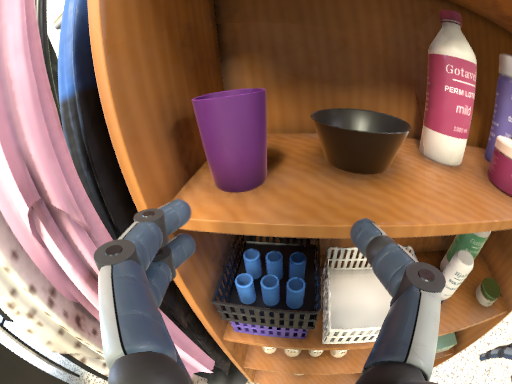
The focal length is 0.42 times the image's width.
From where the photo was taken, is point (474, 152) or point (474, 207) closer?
point (474, 207)

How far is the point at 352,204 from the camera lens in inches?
7.52

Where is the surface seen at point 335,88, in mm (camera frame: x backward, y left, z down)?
(-335, -141, -183)

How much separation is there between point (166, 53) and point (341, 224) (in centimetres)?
25.0

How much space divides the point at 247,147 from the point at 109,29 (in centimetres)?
16.8

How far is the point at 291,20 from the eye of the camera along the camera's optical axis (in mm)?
283

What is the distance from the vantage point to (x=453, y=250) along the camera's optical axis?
369 millimetres

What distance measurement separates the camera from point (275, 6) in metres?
0.273

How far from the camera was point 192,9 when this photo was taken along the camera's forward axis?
0.223 m

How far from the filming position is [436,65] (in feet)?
0.621

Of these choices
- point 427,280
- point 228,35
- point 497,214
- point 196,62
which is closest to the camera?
point 427,280

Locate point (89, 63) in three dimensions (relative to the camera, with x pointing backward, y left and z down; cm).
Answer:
(-14.6, 17.0, -13.1)

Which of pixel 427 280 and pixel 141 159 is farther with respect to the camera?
pixel 141 159

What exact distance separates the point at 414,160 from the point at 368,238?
24.7cm

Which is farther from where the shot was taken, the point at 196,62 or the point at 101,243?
the point at 196,62

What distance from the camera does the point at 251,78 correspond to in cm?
35.4

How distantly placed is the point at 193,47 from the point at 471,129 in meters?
0.564

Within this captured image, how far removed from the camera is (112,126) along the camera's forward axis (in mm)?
146

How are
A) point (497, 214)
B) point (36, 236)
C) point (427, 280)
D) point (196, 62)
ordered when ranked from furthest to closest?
point (196, 62)
point (497, 214)
point (36, 236)
point (427, 280)

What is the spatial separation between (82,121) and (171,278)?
0.178 metres

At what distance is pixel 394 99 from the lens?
0.317m

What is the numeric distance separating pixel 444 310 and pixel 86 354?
2.291ft

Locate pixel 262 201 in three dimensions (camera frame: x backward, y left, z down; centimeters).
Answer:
(-21.1, -0.6, 0.9)
